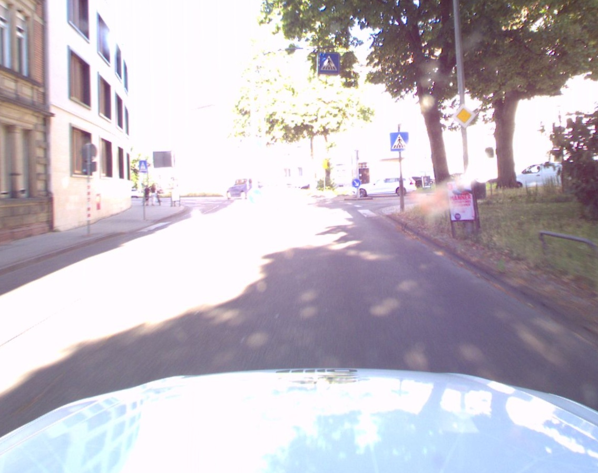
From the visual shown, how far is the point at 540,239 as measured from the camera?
8010mm

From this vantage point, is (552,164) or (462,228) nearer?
(552,164)

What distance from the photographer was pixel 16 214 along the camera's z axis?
15482 millimetres

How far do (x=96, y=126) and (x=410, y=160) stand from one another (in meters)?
41.5

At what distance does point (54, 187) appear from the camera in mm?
18159

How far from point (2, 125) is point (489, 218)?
14126mm

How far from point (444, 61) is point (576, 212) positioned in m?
6.55

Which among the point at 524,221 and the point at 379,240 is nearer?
the point at 524,221

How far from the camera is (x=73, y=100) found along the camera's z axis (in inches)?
793

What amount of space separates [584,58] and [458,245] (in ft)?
43.9

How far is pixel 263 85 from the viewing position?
48.5 m

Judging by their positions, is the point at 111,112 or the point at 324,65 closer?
the point at 324,65

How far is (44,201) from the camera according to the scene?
682 inches

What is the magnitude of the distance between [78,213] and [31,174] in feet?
14.1

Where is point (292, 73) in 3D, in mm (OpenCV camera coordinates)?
(-565, -14952, 45970)

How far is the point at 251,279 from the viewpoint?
26.1 ft

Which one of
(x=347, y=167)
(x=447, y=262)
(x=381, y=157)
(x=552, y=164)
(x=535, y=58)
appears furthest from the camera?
(x=347, y=167)

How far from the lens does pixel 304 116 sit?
42.5 metres

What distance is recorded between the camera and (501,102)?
23463mm

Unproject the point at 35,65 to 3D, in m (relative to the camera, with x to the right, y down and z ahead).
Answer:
(-8.72, -5.60, 16.57)

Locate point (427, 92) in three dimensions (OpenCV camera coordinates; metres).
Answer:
(3.98, -4.40, 15.24)

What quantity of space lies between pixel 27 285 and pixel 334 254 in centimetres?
552

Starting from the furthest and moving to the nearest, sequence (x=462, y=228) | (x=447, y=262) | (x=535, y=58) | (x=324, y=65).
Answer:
(x=324, y=65)
(x=535, y=58)
(x=462, y=228)
(x=447, y=262)
